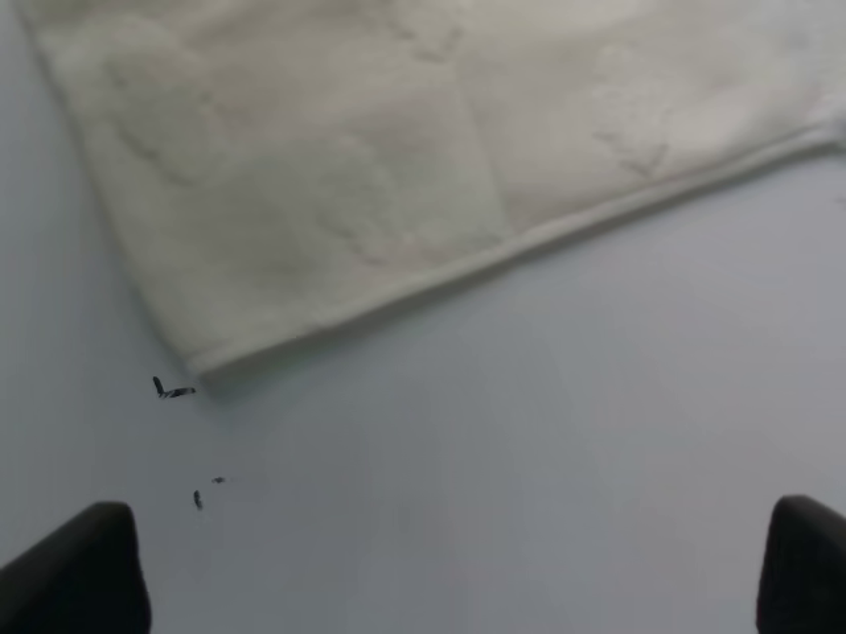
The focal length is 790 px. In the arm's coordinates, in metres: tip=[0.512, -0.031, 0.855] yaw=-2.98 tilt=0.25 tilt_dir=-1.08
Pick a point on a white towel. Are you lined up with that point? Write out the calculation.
White towel: at (307, 161)
Spot straight below the gripper: (469, 356)
Error right in the picture ~ -0.048 m
Error up in the picture ~ 0.060 m
Picture right, in the arm's axes = (cos(yaw), sin(yaw)) = (cos(-2.98), sin(-2.98)) = (-0.987, -0.161)
Picture up, in the arm's axes = (-sin(yaw), cos(yaw)) = (0.161, -0.987)
Move = error right * picture right + error up * picture up = -0.048 * (-0.987, -0.161) + 0.060 * (0.161, -0.987) = (0.057, -0.051) m
Goal = tip + move = (0.512, -0.031) + (0.057, -0.051) = (0.569, -0.082) m
Distance to move = sqrt(0.057**2 + (-0.051)**2) = 0.076 m
Lined up (within 0.02 m)? 0.076 >= 0.02, so no
